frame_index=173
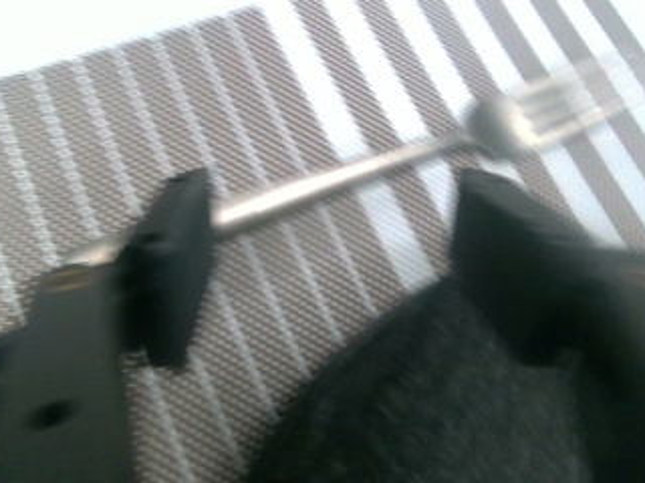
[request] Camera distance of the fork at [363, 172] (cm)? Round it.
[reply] 13
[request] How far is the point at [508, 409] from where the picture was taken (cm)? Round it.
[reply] 12
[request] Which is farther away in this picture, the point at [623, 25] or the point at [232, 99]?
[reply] point at [623, 25]
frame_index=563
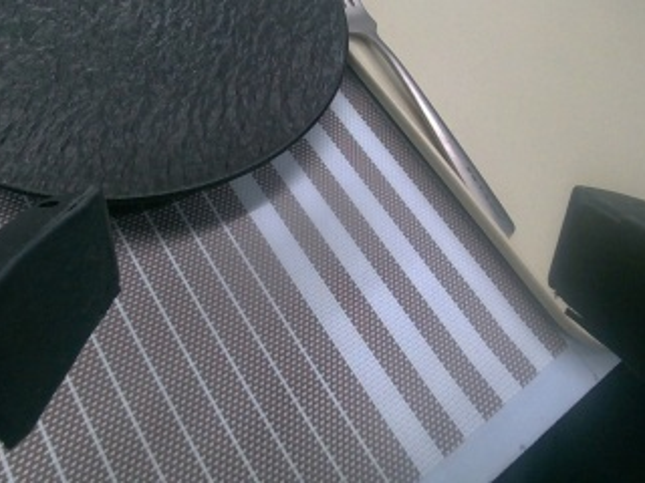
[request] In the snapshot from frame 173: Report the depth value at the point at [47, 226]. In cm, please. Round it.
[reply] 11
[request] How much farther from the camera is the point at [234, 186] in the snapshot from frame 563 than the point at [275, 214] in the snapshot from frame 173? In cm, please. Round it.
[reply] 7
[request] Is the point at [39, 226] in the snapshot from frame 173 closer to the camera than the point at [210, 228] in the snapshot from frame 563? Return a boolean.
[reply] True
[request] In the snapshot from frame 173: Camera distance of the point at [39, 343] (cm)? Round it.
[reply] 6
